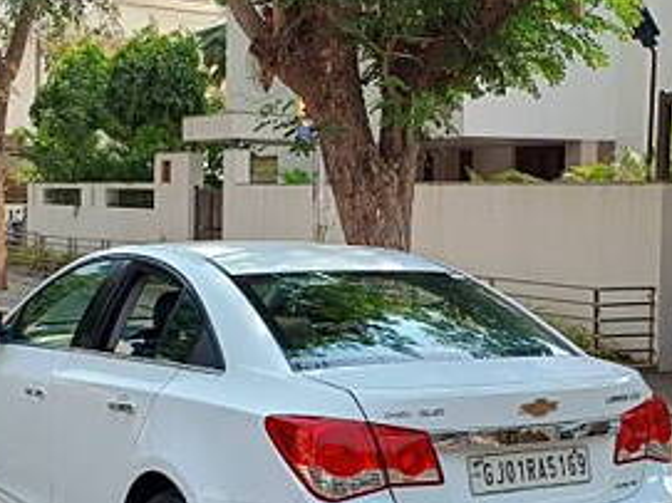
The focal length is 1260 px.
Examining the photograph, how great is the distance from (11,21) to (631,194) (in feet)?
39.3

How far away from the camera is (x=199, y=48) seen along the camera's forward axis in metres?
28.6

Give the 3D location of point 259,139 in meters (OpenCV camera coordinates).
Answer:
(-1.29, -1.87, 21.03)

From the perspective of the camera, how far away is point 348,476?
3586mm

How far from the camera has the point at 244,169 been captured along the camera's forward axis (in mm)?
20465

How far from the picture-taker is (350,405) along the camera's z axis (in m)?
3.65

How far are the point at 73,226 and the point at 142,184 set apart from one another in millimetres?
1786

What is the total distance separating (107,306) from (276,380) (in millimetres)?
1321

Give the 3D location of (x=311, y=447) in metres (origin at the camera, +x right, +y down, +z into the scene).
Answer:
(-0.07, 0.56, 3.60)

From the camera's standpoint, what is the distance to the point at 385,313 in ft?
14.4

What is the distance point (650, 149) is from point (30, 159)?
1555 centimetres

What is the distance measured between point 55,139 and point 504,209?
16.0 m

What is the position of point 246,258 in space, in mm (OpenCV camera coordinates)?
(-334, 28, 4698)

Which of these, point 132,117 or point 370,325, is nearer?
point 370,325

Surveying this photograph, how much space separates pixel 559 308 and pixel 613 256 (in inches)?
38.8

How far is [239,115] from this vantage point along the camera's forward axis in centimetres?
2141

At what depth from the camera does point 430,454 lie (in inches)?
144

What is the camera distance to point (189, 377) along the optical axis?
415 cm

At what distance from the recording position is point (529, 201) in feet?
44.0
